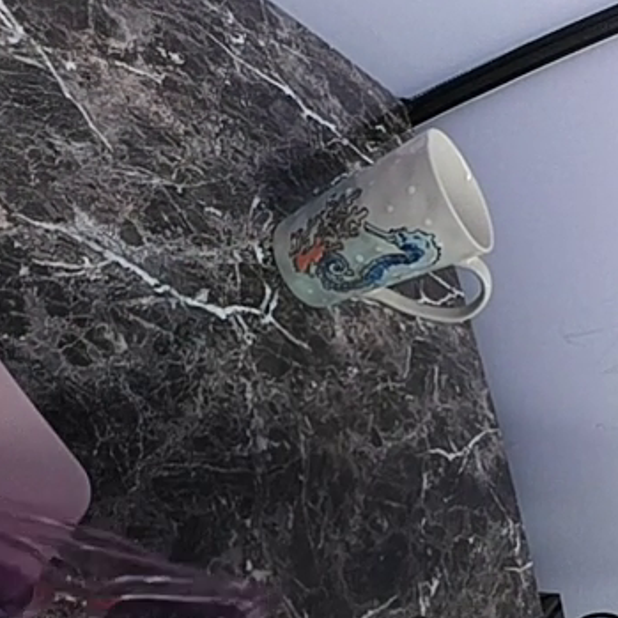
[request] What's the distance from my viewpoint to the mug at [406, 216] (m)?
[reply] Approximately 0.376 m
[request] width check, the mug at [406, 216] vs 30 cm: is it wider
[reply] No
